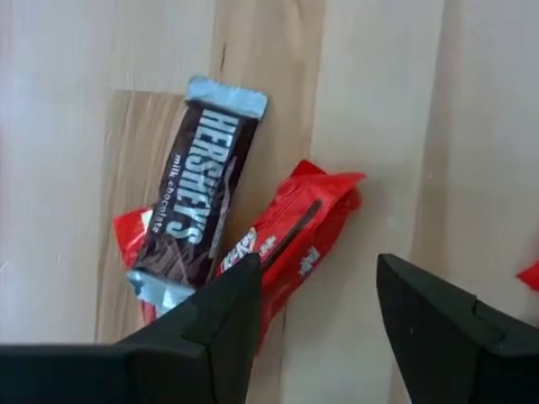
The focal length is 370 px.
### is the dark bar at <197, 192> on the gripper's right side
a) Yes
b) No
b) No

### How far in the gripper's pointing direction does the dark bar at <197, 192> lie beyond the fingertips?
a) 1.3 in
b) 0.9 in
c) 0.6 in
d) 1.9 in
a) 1.3 in

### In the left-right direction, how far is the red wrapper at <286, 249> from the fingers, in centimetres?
left 1.0 cm

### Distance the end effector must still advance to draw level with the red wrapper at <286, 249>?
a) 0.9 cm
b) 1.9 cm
b) 1.9 cm

